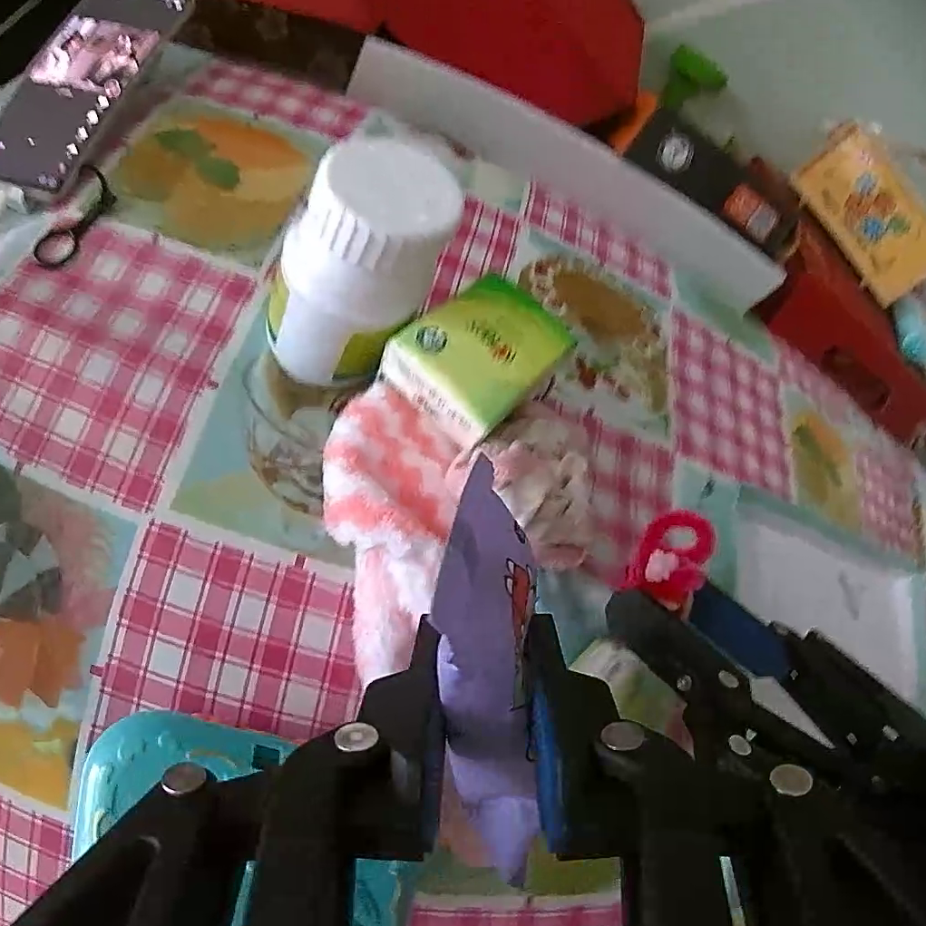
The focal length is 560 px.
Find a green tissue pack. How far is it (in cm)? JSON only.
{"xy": [478, 356], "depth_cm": 19.3}
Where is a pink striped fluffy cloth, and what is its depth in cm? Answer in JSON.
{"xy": [392, 474], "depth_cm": 18.3}
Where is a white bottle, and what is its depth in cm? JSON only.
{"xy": [365, 257], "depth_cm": 15.8}
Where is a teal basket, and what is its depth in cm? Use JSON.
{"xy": [127, 761], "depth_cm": 8.9}
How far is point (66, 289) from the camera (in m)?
0.19
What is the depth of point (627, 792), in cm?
6.9
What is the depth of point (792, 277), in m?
0.47
